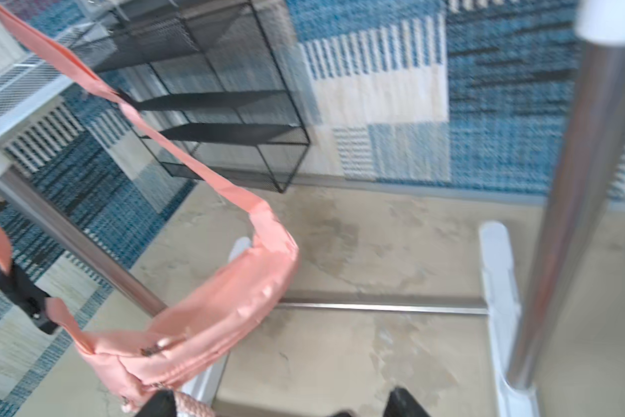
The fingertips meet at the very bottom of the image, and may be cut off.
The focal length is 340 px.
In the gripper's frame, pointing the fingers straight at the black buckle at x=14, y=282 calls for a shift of 7.5 inches left and 2.2 inches down.
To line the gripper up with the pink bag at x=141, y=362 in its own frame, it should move 4.9 inches left and 5.8 inches down.
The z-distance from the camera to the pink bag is 11.6 inches.
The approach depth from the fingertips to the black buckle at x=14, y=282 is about 5.2 inches.
